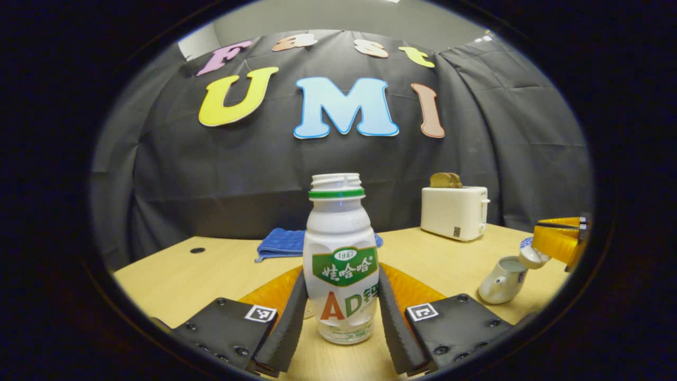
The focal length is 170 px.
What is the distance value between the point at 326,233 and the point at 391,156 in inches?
22.78

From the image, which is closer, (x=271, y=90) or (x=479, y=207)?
(x=479, y=207)

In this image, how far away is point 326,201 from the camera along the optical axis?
0.110m

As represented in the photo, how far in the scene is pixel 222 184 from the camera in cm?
53.6

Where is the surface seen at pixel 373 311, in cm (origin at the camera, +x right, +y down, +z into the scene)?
(3.2, 12.5, 11.8)

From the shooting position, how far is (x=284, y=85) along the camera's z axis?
549 mm

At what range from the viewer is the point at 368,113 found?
593 mm

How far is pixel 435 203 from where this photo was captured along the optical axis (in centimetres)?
51.1

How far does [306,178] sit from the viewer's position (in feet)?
1.888

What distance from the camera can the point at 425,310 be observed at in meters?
0.060

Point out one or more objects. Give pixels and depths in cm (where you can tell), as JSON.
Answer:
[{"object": "teapot", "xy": [503, 280]}, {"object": "lid", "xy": [531, 254]}, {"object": "table", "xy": [174, 274]}, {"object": "bottle", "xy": [341, 265], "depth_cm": 10.1}]

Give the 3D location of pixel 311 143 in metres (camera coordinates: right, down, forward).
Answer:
(-0.098, -0.201, 0.573)

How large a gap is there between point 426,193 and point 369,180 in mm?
217

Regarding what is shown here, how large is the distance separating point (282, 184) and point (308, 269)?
1.629ft

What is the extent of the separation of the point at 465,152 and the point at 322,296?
0.923 m

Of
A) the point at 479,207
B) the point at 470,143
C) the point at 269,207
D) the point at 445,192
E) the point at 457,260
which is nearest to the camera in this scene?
the point at 457,260

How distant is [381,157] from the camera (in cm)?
60.7

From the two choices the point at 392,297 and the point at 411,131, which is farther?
the point at 411,131
